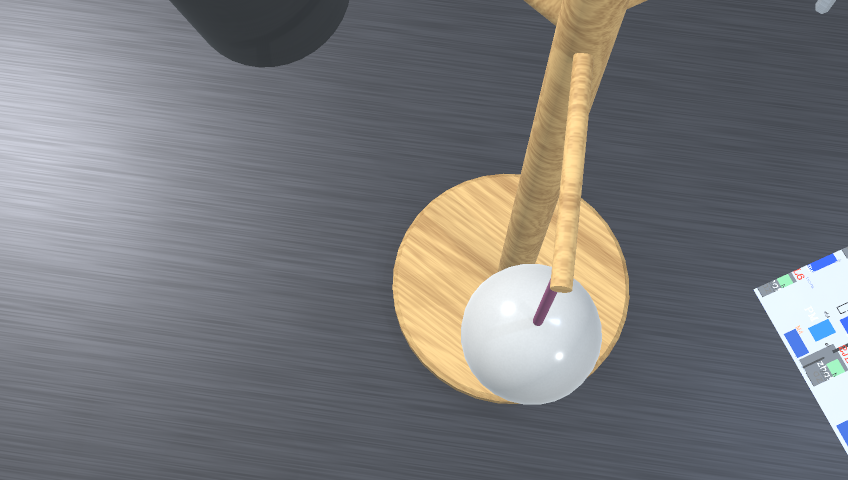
point (454, 319) distance to camera (inches) = 24.4
the ball seen at (524, 345) → point (546, 117) length (inches) = 3.4
closer to viewer the ball seen at (524, 345) vs point (459, 226) = ball seen at (524, 345)
point (152, 470) distance to camera (inches) = 23.9
